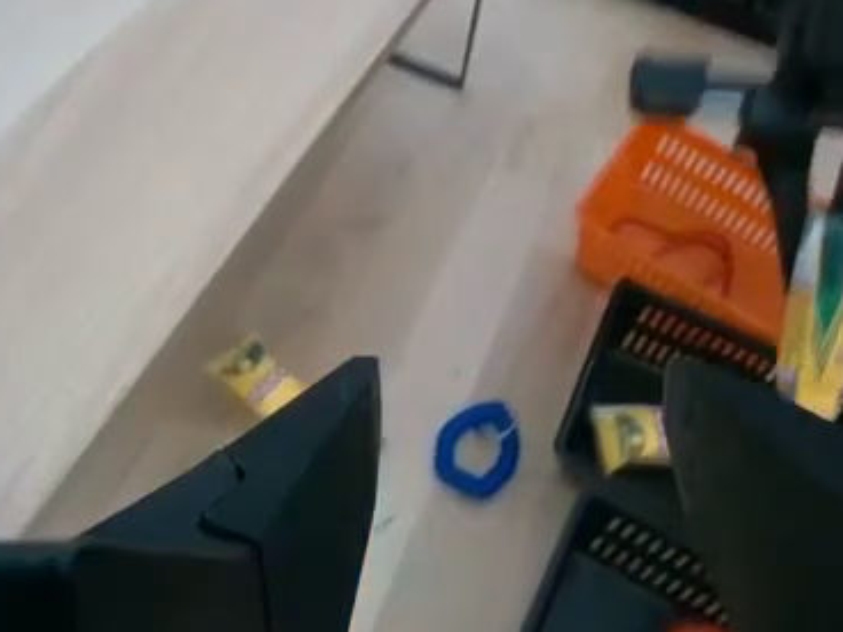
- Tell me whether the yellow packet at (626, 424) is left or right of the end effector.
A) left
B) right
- B)
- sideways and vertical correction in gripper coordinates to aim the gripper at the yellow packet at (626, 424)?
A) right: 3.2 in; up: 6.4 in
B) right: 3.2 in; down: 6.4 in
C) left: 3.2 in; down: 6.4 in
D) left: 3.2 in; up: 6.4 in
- B)
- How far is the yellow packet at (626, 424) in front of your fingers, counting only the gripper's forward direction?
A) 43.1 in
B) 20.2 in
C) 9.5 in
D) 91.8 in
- C)
